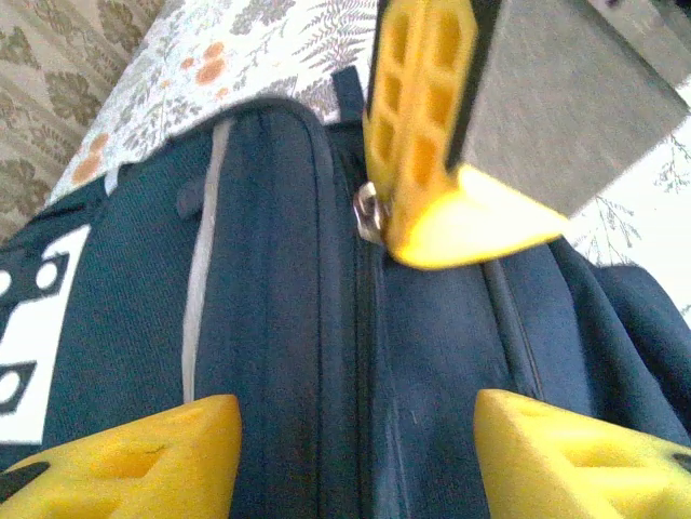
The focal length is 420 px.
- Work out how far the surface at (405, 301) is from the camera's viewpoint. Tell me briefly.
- The camera is separated from the surface at (405, 301) by 12.1 cm.
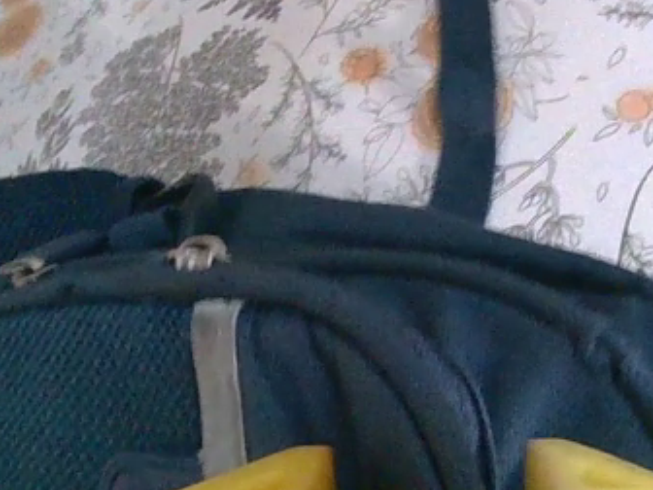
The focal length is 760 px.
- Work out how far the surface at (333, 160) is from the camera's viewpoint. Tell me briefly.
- The camera is separated from the surface at (333, 160) by 30.2 cm.
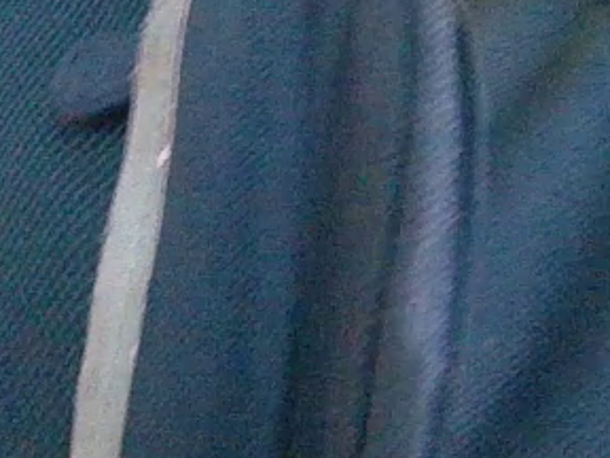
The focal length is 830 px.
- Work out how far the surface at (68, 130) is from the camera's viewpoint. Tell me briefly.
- The camera is separated from the surface at (68, 130) by 13.7 cm.
